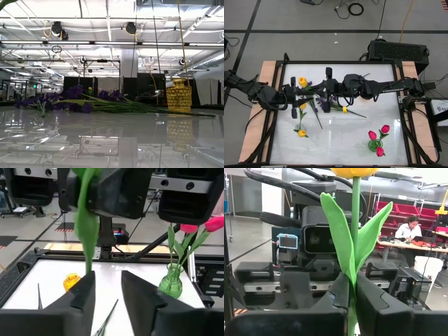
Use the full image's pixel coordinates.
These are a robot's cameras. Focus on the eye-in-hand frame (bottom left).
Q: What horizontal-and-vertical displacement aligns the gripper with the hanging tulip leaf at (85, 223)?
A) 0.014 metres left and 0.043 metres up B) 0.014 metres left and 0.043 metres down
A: A)
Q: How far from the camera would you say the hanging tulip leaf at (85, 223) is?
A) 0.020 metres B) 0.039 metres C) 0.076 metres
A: C)
